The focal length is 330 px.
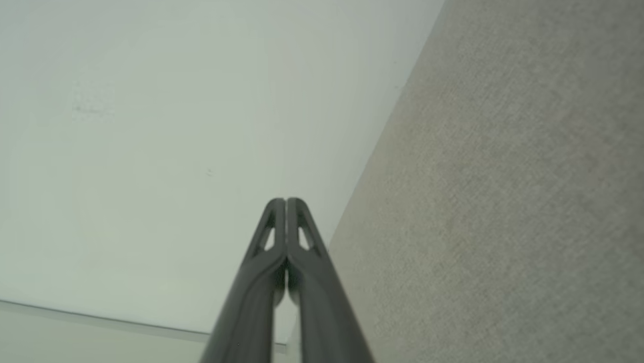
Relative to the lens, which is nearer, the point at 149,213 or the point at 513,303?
the point at 513,303

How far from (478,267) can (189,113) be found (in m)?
0.564

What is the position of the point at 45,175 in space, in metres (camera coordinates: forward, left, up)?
(0.640, 0.606, 0.015)

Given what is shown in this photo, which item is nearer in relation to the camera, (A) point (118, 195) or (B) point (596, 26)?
(B) point (596, 26)

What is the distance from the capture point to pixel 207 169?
2.222 feet

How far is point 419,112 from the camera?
1.049ft

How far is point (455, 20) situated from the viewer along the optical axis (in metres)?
0.292

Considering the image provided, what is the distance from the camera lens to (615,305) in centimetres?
13.7

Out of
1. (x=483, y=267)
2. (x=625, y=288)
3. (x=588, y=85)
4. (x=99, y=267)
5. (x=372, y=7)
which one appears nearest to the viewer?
(x=625, y=288)

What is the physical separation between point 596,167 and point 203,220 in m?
0.730

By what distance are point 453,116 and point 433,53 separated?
9.0cm

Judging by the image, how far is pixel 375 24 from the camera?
0.536 metres

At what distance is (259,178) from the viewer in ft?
2.282

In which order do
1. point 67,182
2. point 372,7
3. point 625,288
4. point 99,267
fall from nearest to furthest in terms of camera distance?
point 625,288 < point 372,7 < point 67,182 < point 99,267

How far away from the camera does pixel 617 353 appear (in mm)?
133

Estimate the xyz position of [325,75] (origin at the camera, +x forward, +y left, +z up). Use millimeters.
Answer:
(580, -5, 185)

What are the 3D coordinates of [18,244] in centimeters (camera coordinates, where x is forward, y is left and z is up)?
(70.7, 75.1, -15.6)

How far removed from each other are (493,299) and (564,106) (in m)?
0.108

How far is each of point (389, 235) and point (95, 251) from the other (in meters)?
0.760

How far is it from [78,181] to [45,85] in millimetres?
213

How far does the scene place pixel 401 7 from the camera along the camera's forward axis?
525mm

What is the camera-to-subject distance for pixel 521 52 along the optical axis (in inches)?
8.23

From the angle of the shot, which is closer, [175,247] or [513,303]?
[513,303]
